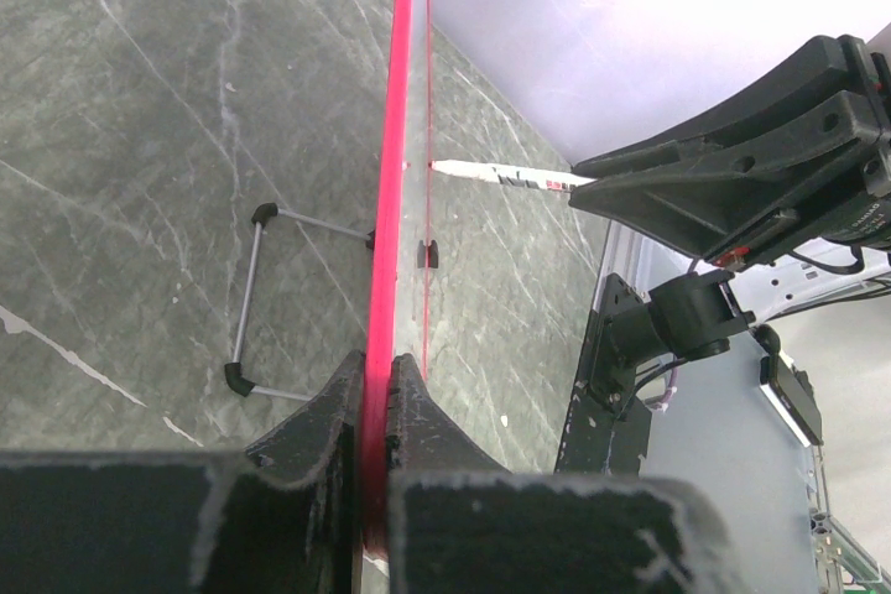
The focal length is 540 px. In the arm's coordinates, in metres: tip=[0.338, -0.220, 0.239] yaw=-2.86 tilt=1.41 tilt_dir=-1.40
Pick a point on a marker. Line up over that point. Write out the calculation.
Marker: at (499, 173)
Spot straight below the gripper: (177, 477)
Offset right in the picture ~ 0.089 m
Offset up in the picture ~ 0.138 m
Picture right, in the arm's axes = (cos(yaw), sin(yaw)) = (cos(-2.86), sin(-2.86)) = (-0.961, -0.278)
Picture up, in the arm's axes = (-sin(yaw), cos(yaw)) = (0.278, -0.961)
Move = offset right * picture right + offset up * picture up = 0.089 * (-0.961, -0.278) + 0.138 * (0.278, -0.961) = (-0.047, -0.157) m
Goal = tip + move = (0.338, -0.220) + (-0.047, -0.157) = (0.291, -0.377) m
Distance to move = sqrt((-0.047)**2 + (-0.157)**2) = 0.164 m
Lined up before moving (within 0.02 m)? 0.164 >= 0.02, so no
